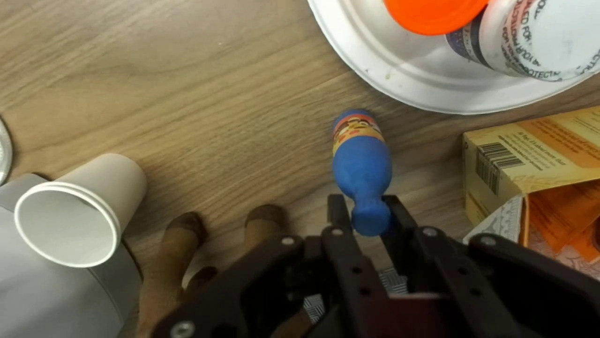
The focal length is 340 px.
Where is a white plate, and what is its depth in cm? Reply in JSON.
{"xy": [407, 62], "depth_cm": 20.9}
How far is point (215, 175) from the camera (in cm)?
26.5
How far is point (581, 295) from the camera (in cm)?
9.4
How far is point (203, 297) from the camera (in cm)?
9.3
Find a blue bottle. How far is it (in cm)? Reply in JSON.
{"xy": [361, 151], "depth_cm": 17.9}
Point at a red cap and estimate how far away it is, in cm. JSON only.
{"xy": [428, 17], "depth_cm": 15.9}
